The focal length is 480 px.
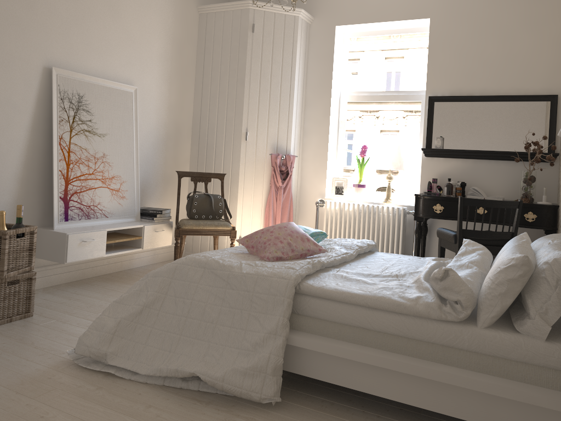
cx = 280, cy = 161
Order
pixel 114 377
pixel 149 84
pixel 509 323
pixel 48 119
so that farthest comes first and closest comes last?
pixel 149 84, pixel 48 119, pixel 114 377, pixel 509 323

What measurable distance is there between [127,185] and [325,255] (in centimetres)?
213

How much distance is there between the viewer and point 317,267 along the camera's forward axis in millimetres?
2316

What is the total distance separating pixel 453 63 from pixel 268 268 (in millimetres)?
3102

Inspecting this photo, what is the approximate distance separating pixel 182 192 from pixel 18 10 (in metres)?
2.26

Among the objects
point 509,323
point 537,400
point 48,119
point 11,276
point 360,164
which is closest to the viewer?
point 537,400

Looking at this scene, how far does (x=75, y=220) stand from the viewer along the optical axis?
3.58 meters

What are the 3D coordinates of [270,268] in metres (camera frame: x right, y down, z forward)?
(-0.05, 0.49, 2.23)

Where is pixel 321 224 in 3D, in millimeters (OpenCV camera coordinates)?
(428, 648, 4999)

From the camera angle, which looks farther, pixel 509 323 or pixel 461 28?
pixel 461 28

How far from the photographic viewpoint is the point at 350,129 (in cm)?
516

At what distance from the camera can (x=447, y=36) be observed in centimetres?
450

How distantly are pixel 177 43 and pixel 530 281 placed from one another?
12.6 feet

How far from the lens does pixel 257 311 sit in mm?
2116

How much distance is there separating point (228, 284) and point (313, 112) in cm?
310

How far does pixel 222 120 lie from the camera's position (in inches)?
190

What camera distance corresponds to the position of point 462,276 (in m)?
2.08

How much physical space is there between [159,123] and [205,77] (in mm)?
736

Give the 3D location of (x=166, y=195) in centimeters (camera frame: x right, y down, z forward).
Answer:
(-111, 33, 469)

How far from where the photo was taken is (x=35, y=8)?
3.37 m

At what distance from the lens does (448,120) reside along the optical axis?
4.46 m

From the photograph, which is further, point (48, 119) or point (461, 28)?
point (461, 28)

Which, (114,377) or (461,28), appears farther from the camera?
(461,28)
